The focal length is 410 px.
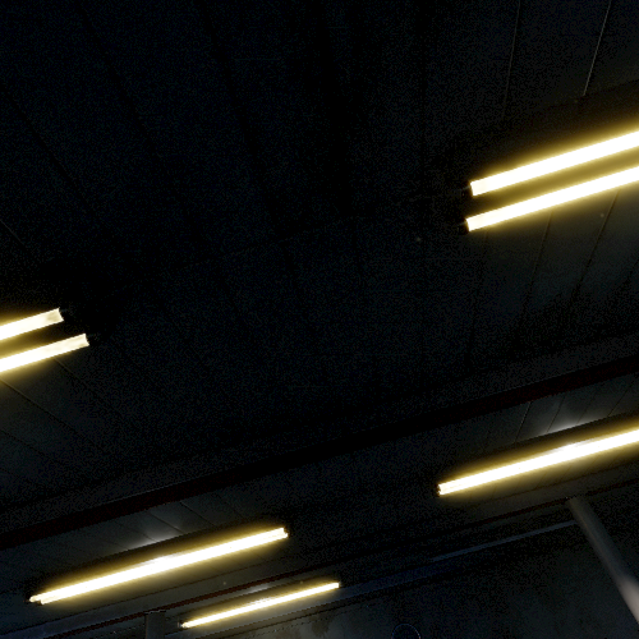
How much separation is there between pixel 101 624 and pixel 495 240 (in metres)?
7.34

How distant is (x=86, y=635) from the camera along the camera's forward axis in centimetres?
714

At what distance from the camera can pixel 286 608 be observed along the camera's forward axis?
28.2ft

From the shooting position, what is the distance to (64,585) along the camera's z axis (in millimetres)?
4448

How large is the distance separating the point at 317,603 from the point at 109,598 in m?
4.61

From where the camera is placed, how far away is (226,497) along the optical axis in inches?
152

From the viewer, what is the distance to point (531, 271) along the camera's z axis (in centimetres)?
239

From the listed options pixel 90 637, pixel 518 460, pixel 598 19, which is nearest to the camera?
pixel 598 19

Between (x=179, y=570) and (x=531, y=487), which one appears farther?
(x=531, y=487)

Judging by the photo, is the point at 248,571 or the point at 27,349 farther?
the point at 248,571

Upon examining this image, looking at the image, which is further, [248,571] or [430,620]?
[430,620]

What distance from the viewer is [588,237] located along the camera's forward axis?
2280 millimetres

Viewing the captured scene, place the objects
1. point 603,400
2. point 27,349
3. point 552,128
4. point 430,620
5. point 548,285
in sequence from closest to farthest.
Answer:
point 552,128, point 27,349, point 548,285, point 603,400, point 430,620

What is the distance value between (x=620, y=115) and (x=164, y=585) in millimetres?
7024

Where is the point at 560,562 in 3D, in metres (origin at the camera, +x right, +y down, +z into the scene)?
(4.86, 4.93, 8.50)

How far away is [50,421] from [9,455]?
513 millimetres

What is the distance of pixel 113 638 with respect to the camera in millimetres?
7795

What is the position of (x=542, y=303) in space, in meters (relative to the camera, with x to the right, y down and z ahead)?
(1.40, -0.10, 2.64)

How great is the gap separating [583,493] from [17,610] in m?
7.72

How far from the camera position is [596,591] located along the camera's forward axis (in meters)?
8.13

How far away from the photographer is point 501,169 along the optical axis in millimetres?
1690

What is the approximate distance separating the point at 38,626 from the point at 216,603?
2.76m

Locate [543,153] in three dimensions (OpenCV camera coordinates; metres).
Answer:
(0.89, -0.66, 1.68)
